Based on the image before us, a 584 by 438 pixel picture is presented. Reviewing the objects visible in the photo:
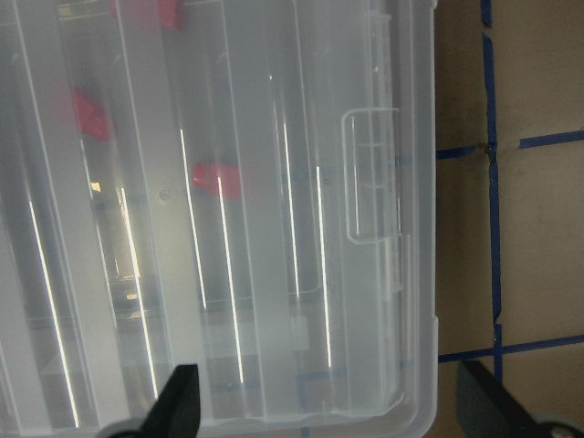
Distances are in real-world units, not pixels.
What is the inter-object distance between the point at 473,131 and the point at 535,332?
24.8 centimetres

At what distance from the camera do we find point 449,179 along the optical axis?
1.470 ft

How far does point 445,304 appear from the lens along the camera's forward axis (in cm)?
47.9

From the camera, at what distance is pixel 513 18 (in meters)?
0.414

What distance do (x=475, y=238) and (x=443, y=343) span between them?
12.9 centimetres

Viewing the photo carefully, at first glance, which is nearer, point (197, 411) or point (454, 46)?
point (197, 411)

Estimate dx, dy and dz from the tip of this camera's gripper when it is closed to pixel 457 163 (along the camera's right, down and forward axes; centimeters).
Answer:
(15.8, -11.5, 28.5)

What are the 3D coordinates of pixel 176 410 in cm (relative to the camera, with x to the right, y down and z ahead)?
(-3.4, 5.4, 11.8)

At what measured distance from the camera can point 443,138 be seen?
0.438m

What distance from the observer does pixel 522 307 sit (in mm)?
482

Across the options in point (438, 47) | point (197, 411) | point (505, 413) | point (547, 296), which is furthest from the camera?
point (547, 296)

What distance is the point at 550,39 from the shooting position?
419mm

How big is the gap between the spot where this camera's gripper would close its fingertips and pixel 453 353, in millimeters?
388

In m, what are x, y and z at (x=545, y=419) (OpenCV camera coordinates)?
(0.302, 0.248, 0.511)

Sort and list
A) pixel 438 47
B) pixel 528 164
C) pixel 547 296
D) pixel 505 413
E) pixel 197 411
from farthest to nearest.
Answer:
pixel 547 296
pixel 528 164
pixel 438 47
pixel 197 411
pixel 505 413

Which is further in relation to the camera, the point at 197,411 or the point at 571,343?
the point at 571,343

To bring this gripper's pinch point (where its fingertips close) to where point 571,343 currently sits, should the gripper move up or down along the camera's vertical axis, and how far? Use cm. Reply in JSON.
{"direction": "down", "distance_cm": 9.0}

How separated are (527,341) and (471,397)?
0.428 metres

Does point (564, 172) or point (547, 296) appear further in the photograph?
point (547, 296)

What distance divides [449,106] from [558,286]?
0.244 meters

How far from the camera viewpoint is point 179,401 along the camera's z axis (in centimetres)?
12.2

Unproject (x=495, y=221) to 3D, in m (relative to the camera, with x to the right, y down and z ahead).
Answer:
(0.215, 0.006, 0.459)

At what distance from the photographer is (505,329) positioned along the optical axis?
1.599 ft

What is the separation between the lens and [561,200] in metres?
0.455

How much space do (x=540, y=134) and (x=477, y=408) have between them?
39.7 centimetres

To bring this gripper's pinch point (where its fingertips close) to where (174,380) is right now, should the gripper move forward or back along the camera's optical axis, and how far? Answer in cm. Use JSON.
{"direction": "back", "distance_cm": 2.8}

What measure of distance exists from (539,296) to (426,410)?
0.253m
